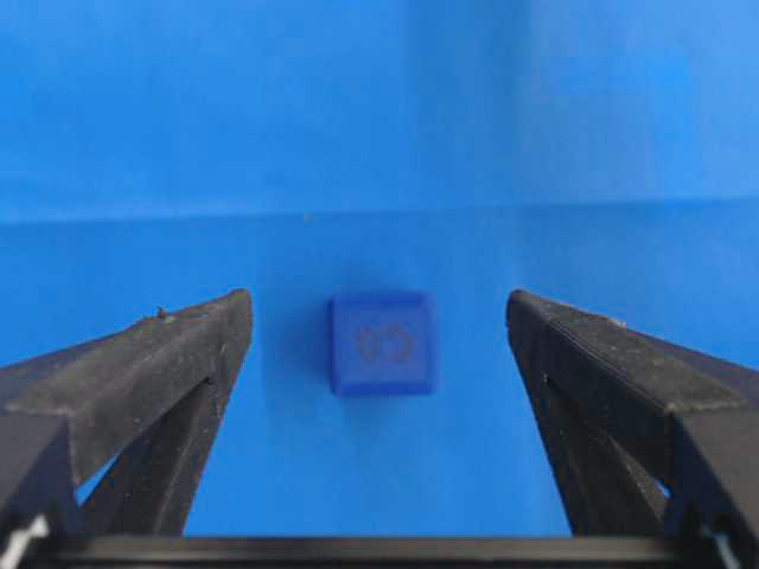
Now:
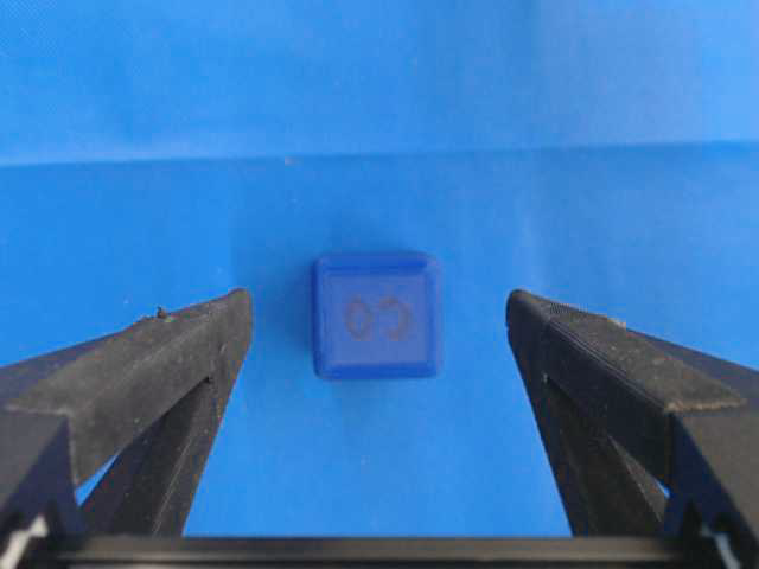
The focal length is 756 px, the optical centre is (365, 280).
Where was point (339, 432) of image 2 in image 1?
[349, 447]
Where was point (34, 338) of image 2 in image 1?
hidden
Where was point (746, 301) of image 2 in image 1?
[700, 336]
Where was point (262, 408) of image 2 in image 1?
[282, 426]
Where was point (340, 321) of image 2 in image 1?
[353, 346]
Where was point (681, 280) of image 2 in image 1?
[643, 318]
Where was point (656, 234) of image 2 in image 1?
[620, 278]
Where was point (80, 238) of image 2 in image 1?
[129, 278]
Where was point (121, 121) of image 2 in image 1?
[167, 180]
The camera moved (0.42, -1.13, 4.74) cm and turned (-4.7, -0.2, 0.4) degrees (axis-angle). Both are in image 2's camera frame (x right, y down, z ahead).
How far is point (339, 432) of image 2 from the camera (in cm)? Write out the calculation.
In image 1: (349, 447)
Lens distortion: small
Corrected for the turn = (349, 447) rotated by (4.7, 0.2, -0.4) degrees = (353, 383)
Disparity in y = 383 - 432 = -49 px
Pixels from centre = 383 - 280 = 103 px
Depth = (focal length · move down - pixels from centre · move ahead) / disparity = (756 · (-1.13) - 103 · 4.74) / (-49) = (-854.28 - 488.22) / (-49) = -1342.5 / (-49) = 27.4 cm
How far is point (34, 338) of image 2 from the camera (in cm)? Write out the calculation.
In image 1: hidden, so can't triangulate
Depth ≈ 27.7 cm
